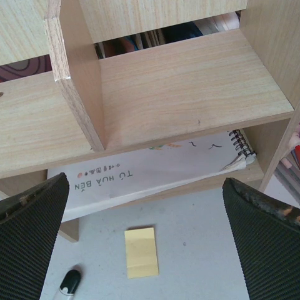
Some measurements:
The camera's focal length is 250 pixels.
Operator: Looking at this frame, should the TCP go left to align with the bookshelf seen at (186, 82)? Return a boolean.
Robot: false
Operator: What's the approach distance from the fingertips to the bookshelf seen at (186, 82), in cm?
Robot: 15.0
